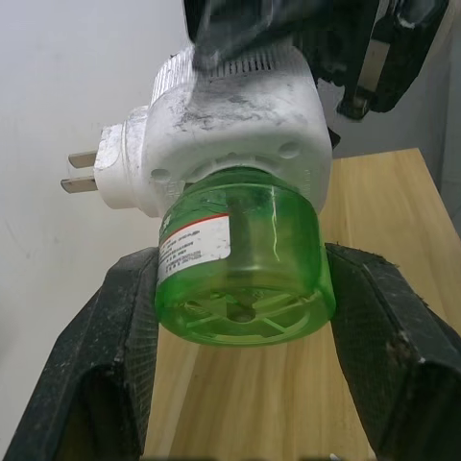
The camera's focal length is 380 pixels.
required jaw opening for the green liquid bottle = 0.036 m.
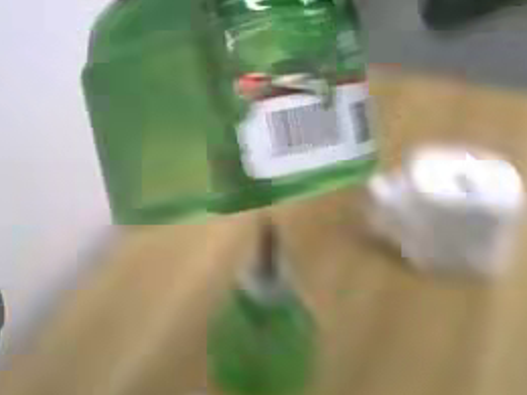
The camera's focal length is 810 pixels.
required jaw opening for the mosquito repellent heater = 0.074 m.
